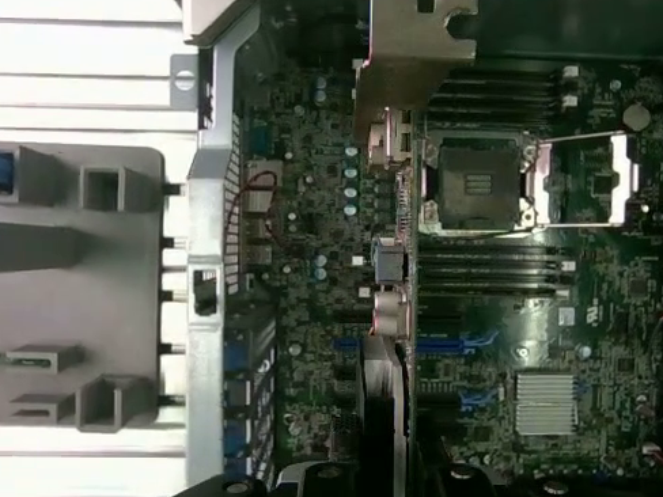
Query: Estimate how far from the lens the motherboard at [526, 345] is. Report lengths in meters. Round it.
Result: Maybe 0.38 meters.
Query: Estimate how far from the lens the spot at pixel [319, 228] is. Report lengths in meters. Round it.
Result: Maybe 0.38 meters.
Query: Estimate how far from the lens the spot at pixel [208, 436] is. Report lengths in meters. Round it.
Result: Maybe 0.24 meters.
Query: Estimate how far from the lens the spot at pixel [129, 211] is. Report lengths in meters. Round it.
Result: Maybe 0.37 meters.
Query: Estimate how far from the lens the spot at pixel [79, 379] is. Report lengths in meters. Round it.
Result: Maybe 0.40 meters.
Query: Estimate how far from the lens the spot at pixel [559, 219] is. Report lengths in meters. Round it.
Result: Maybe 0.37 meters.
